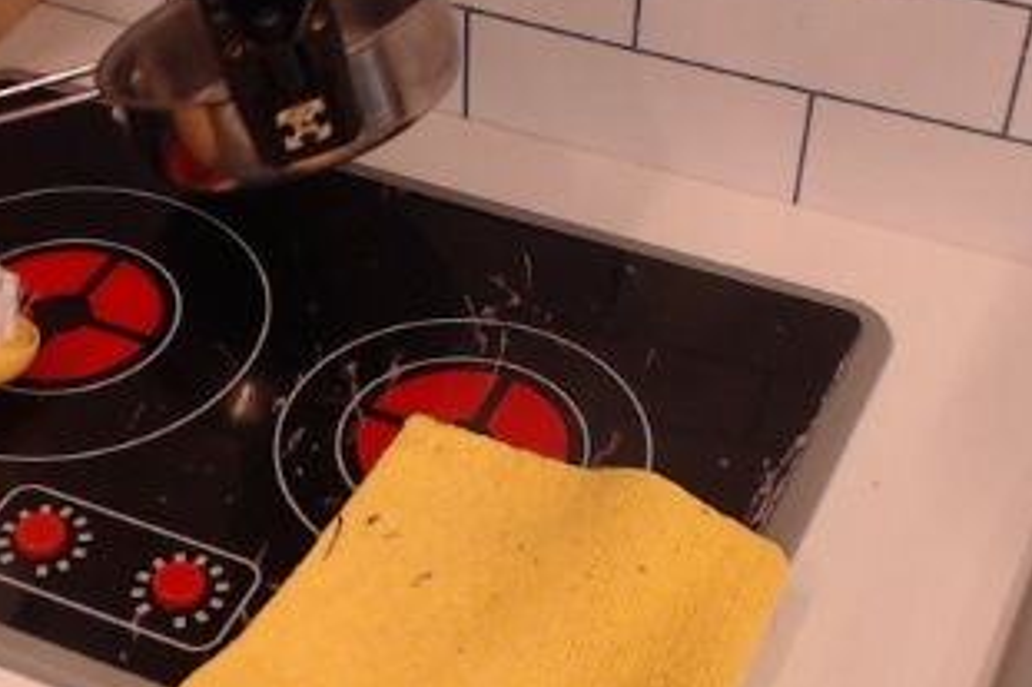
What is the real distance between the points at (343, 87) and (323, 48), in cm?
1.4
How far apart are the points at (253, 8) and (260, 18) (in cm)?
0.4
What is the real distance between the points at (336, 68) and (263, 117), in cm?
2.5
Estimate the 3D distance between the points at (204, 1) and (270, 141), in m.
0.036
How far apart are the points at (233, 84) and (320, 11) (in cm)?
2.6
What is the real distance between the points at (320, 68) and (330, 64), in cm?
0.2
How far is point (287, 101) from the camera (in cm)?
43.8
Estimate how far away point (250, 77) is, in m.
0.464
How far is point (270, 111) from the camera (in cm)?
48.3
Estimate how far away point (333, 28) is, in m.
0.460
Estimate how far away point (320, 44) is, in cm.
46.2
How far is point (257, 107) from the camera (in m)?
0.473
